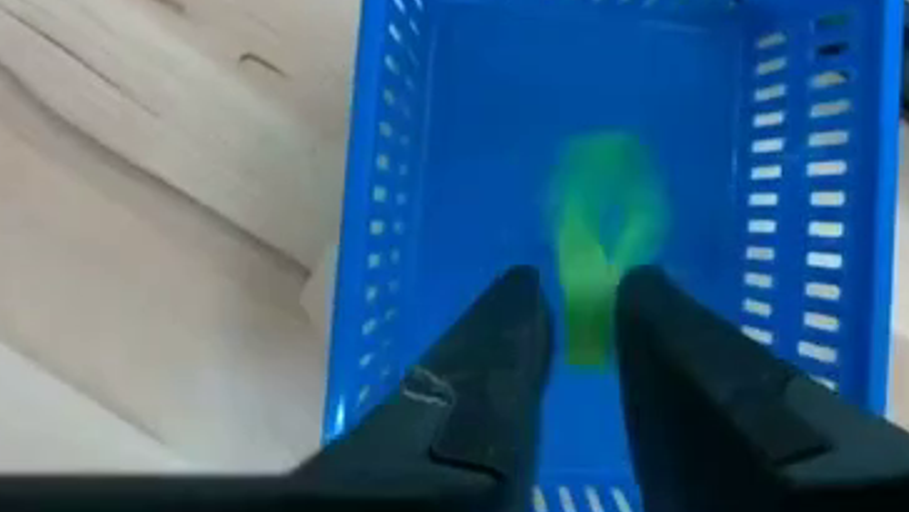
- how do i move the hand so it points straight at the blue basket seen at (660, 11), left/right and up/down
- 28 millimetres right / 20 millimetres up
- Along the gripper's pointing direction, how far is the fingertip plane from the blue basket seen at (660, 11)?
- 120 millimetres
